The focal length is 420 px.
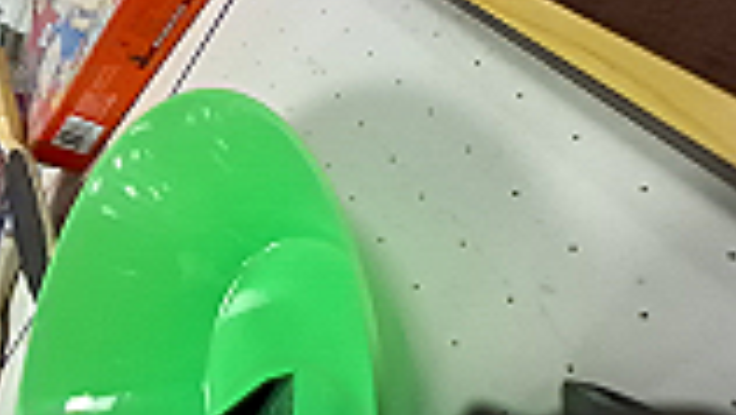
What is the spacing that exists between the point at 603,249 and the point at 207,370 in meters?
0.188

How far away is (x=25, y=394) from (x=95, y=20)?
10.72 inches

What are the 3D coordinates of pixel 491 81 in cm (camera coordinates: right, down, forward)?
(4.5, -4.6, 15.4)

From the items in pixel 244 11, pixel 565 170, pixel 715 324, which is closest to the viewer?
pixel 715 324

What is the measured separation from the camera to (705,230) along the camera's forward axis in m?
0.108

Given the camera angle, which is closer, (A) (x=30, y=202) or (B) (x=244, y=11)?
(B) (x=244, y=11)

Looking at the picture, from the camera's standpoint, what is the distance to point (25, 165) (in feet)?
1.102

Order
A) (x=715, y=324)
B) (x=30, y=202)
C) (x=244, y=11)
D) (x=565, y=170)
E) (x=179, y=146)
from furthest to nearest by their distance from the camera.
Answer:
(x=30, y=202) > (x=244, y=11) > (x=179, y=146) > (x=565, y=170) > (x=715, y=324)

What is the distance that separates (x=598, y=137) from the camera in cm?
12.8

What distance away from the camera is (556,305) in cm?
12.5

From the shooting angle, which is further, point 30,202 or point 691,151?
point 30,202

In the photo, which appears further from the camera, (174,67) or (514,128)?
(174,67)

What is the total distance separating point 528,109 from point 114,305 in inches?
7.85

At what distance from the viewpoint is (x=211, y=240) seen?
201mm

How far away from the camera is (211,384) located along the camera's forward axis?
8.19 inches

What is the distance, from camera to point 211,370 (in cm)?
21.0

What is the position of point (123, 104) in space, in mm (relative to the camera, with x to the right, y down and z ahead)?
(-208, -88, 356)

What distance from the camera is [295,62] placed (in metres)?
0.231

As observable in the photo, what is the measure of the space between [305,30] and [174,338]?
0.577ft

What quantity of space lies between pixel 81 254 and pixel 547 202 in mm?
199

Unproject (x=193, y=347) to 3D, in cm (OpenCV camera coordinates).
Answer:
(-8.8, 7.1, 21.0)

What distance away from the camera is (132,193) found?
7.37 inches

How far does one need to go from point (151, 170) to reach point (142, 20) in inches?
7.64
